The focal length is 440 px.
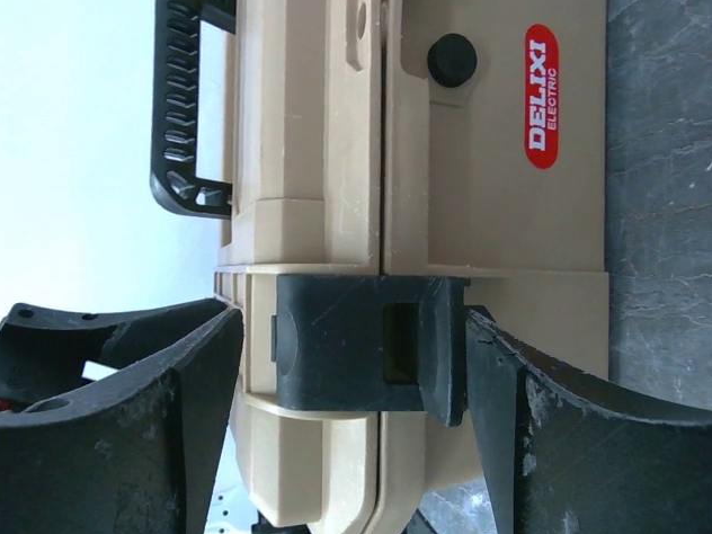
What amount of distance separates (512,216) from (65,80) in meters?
0.700

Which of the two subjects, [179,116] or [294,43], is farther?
[179,116]

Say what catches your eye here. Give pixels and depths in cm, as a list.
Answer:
- label (542, 97): 24.0 cm

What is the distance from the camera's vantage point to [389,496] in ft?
0.561

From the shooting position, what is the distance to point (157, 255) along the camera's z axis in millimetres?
724

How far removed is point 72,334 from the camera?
25.8 centimetres

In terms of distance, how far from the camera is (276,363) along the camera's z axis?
0.171m

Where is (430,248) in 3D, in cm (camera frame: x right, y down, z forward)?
(3.6, -0.9, 21.0)

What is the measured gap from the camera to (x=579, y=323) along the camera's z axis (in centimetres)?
25.3

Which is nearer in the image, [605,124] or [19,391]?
[19,391]

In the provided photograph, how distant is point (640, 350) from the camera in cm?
25.4

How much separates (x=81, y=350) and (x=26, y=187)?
0.525 m

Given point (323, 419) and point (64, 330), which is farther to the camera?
point (64, 330)

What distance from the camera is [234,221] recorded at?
0.817 feet

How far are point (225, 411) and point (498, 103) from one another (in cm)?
19.6

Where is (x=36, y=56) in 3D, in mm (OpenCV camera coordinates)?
(-458, -301, 626)

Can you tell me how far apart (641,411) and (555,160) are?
0.207 meters

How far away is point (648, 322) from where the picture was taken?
25.0 centimetres
